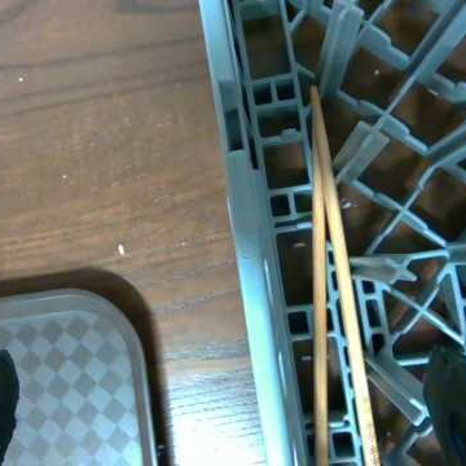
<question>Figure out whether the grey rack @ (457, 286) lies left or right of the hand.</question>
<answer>right</answer>
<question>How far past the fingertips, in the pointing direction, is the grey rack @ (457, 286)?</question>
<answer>roughly 12.0cm</answer>
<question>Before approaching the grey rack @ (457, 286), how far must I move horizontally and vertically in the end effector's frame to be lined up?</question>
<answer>13.1cm right; 4.9cm down</answer>
